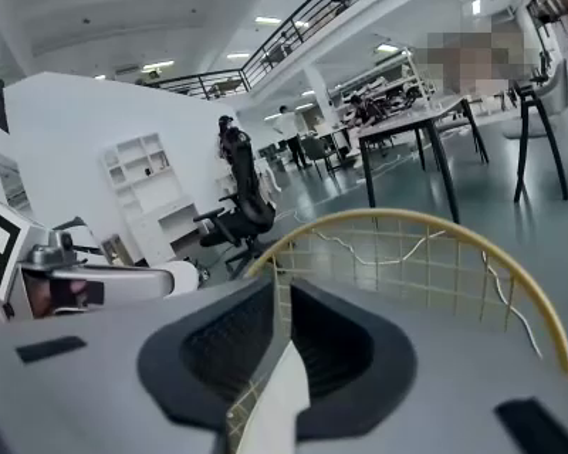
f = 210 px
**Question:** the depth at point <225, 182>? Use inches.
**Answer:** Depth: 139.5 in.

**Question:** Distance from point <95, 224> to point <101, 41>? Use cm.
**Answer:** My estimate is 465.7 cm.

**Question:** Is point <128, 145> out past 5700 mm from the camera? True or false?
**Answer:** false

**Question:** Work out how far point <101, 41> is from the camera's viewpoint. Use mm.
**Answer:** Estimated at 2878 mm.

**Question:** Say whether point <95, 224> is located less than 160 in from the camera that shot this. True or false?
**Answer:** true

